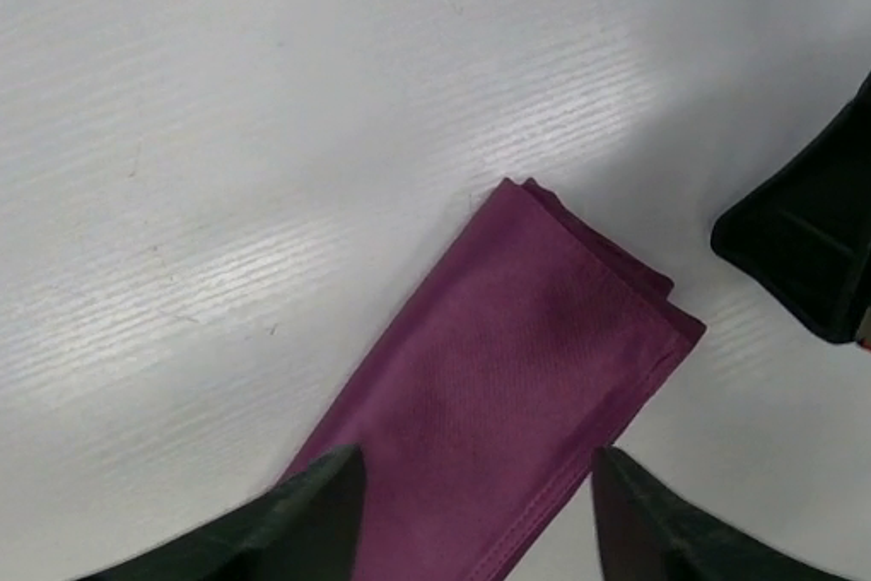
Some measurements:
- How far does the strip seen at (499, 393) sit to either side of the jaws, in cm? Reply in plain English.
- 0.5 cm to the right to line up with the strip seen at (499, 393).
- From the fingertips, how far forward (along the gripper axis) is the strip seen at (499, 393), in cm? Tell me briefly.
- 7.1 cm.
